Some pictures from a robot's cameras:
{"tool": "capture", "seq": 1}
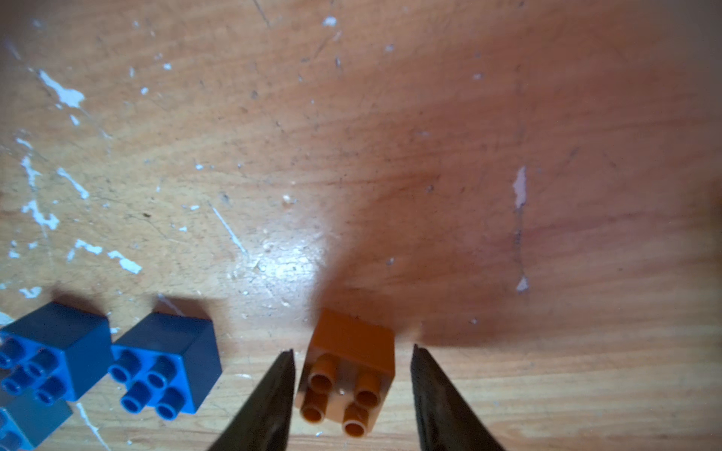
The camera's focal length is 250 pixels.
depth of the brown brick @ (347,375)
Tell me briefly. About 3.5 in from the camera.
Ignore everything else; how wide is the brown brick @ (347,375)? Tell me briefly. I'd estimate 1.2 in.
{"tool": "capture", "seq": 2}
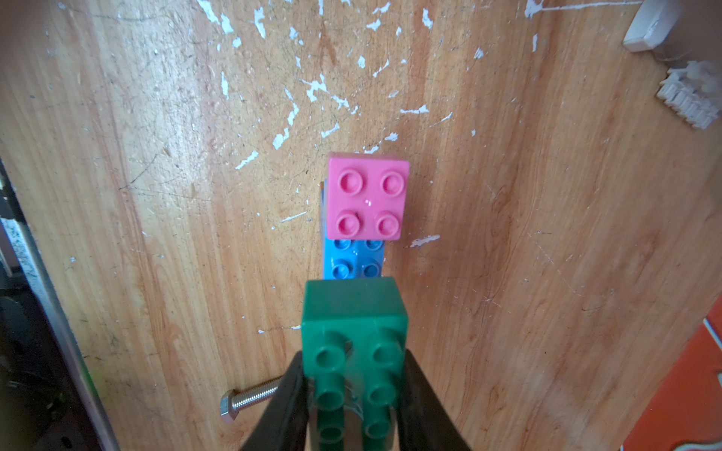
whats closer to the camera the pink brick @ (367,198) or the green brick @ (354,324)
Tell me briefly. That would be the green brick.
